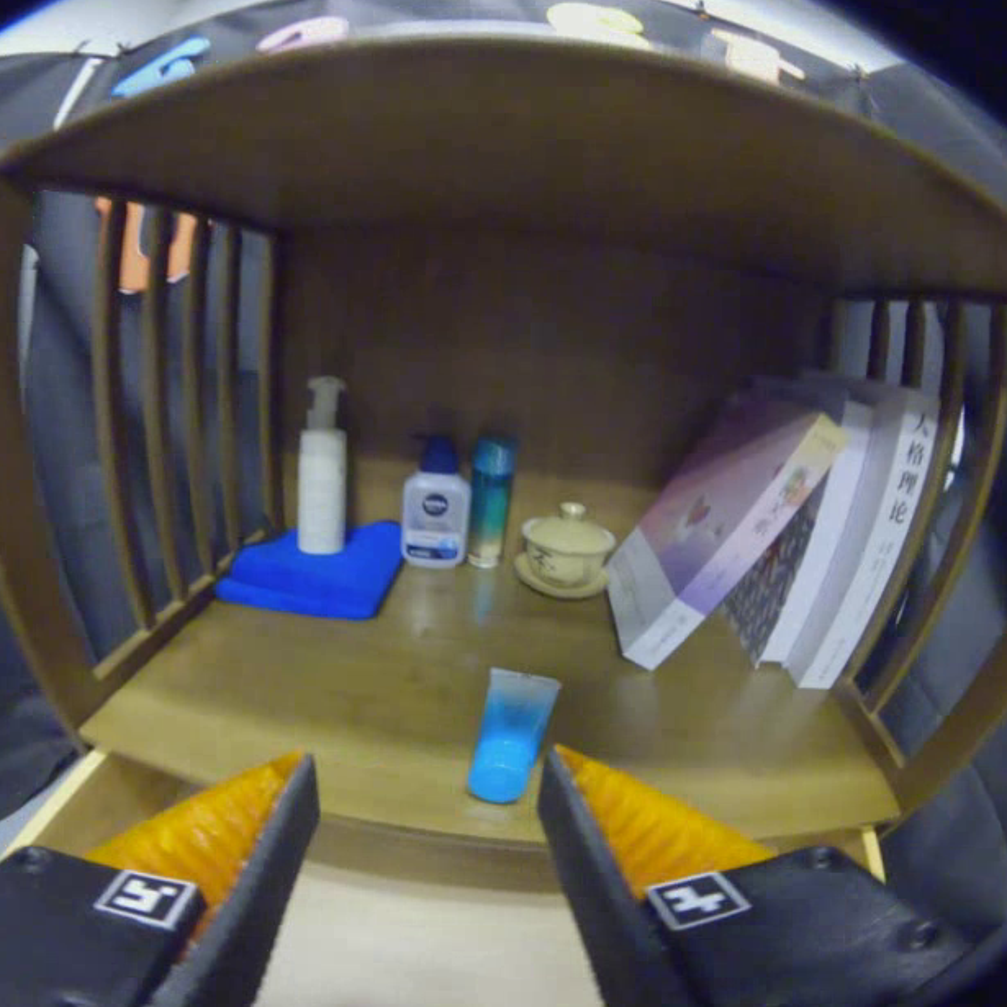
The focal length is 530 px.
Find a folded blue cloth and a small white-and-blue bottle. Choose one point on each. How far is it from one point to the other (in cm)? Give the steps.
Folded blue cloth: at (316, 577), depth ≈ 41.6 cm
Small white-and-blue bottle: at (436, 511), depth ≈ 47.4 cm
Gap in the image plane ≈ 11.6 cm
Depth gap = 47.4 − 41.6 = 5.8 cm
Total distance = √(gap in the image plane² + depth gap²) = √(11.6² + 5.8²) = 13.0 cm
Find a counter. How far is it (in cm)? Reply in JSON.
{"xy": [359, 709], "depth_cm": 31.4}
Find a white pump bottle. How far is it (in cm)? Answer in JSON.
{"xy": [321, 472], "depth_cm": 46.5}
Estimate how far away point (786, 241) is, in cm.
23.9
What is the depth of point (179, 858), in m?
0.078
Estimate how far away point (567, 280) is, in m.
0.399
